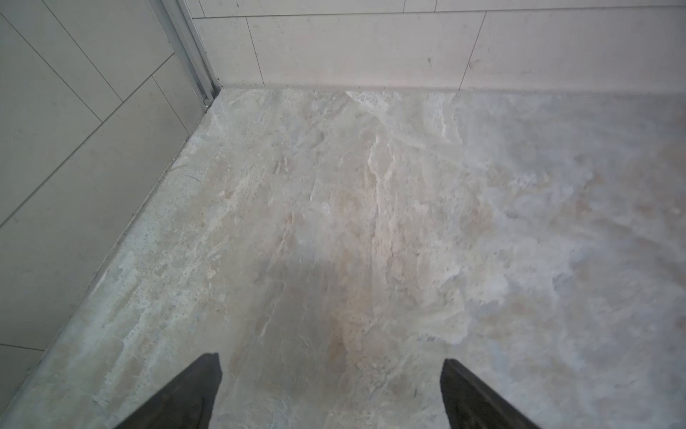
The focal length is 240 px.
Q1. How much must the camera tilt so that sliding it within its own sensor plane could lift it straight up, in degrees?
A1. 55

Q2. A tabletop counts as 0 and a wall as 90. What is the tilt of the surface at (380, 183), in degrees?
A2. 0

